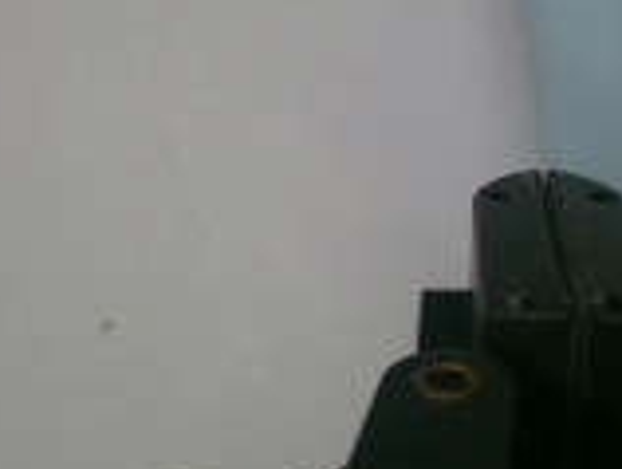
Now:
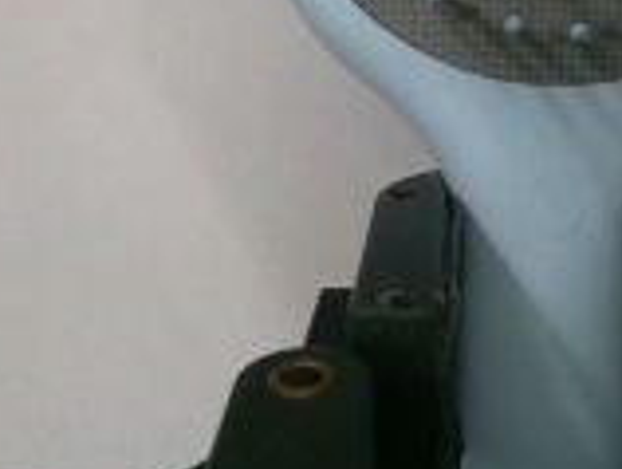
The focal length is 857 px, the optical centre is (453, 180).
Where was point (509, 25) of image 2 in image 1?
out of view
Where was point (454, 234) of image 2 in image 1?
on the gripper
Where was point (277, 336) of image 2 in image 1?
out of view
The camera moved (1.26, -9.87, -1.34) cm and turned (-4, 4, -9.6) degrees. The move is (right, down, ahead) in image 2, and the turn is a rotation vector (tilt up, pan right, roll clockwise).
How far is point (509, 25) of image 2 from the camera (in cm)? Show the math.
In image 1: out of view, so can't triangulate
Estimated depth: about 10.0 cm
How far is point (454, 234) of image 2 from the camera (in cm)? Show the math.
In image 1: it moves with the camera, so can't triangulate
Estimated depth: about 9.5 cm
